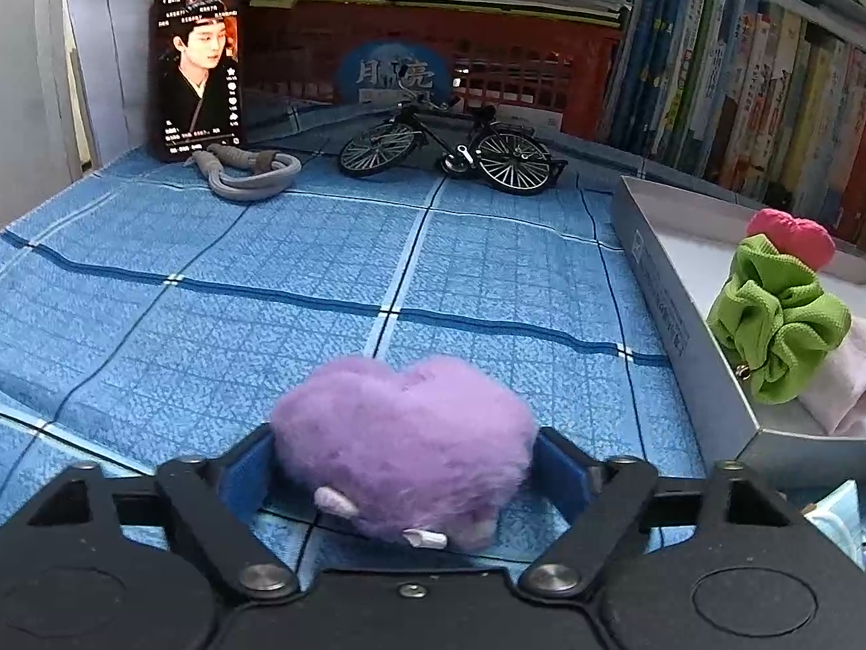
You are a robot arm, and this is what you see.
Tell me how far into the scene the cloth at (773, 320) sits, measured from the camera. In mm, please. roughly 167 millimeters
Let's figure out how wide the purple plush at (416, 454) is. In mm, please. roughly 67 millimeters
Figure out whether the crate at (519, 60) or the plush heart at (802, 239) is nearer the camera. the plush heart
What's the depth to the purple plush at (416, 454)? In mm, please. roughly 120 millimeters
